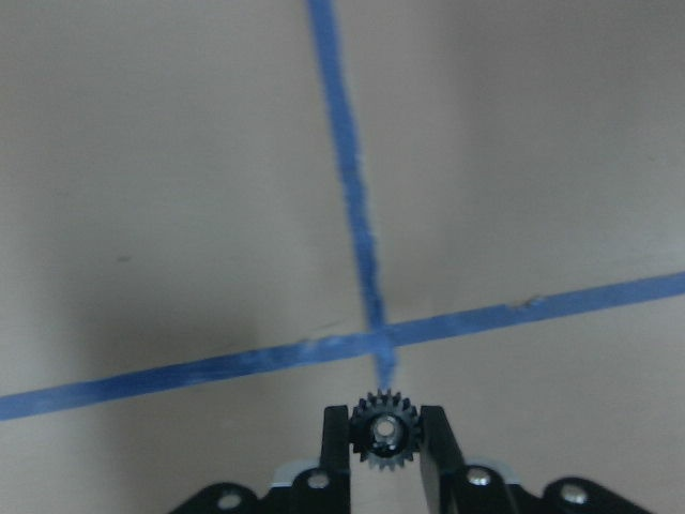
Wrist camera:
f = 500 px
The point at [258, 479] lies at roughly 21 centimetres from the camera.
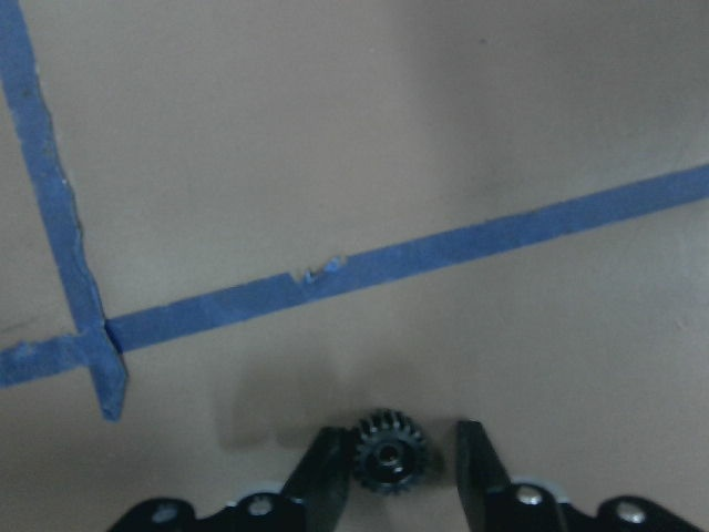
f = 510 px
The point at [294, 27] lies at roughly 14 centimetres from the camera.
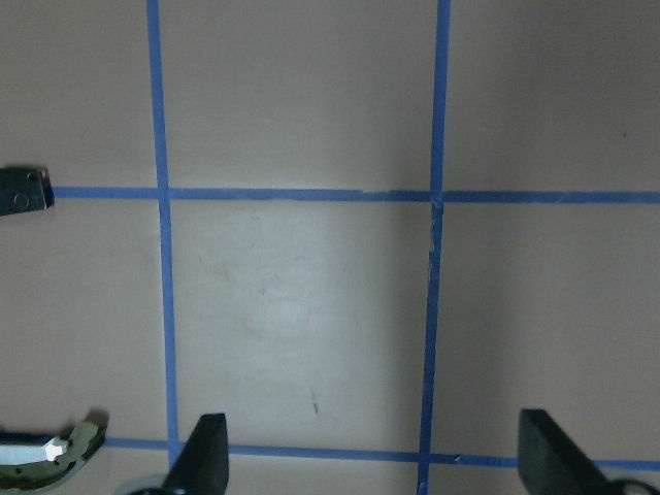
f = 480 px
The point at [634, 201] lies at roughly 40 centimetres from the camera.
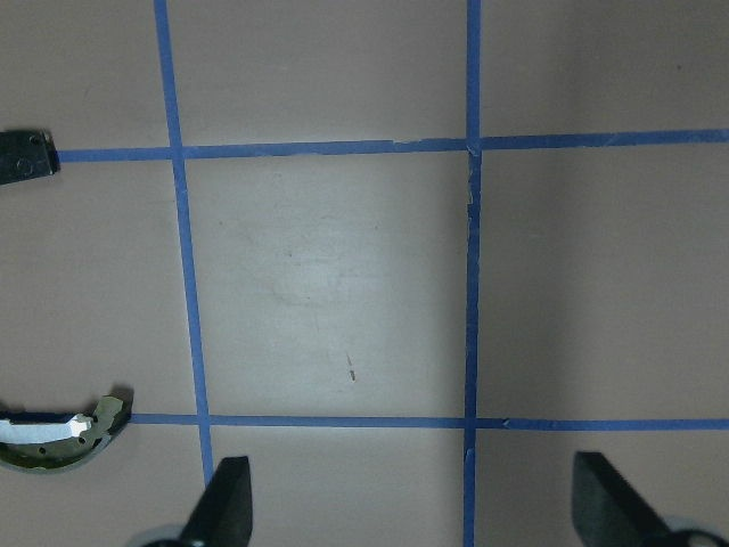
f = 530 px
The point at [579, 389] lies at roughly 45 centimetres from the camera.
